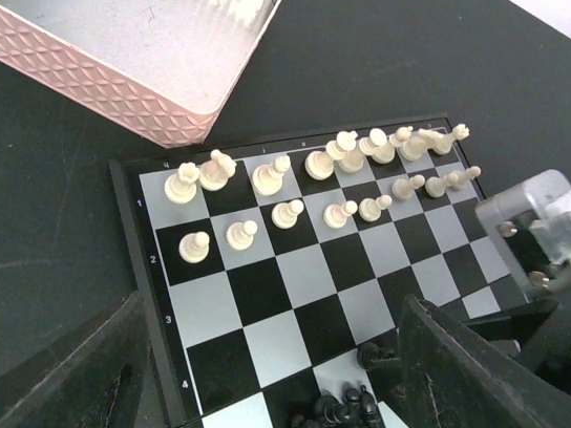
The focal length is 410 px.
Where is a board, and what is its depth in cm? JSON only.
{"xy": [258, 327], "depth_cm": 22.2}
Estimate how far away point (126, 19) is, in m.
0.28
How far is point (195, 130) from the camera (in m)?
0.24
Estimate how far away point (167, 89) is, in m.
0.27
